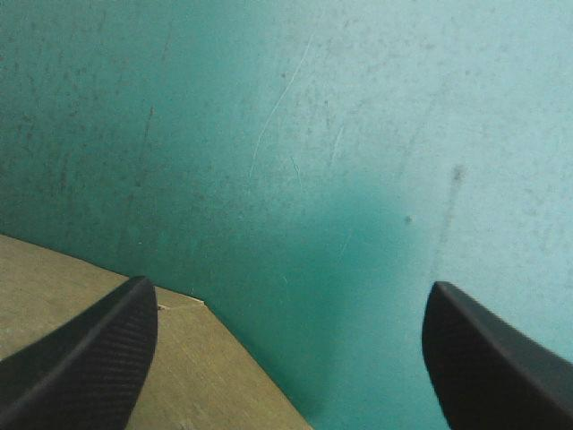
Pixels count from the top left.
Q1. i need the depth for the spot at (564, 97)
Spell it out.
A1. twenty-five centimetres

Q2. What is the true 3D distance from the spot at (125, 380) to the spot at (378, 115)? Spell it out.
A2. twenty-one centimetres

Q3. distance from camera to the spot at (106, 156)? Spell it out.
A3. twenty-nine centimetres

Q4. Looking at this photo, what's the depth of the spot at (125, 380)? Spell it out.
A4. ten centimetres

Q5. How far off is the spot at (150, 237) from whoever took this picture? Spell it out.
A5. twenty-nine centimetres

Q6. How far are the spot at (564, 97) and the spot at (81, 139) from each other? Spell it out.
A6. twenty-nine centimetres

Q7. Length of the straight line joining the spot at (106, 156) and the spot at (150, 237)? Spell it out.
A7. six centimetres

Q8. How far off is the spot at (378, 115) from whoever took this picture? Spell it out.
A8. twenty-six centimetres

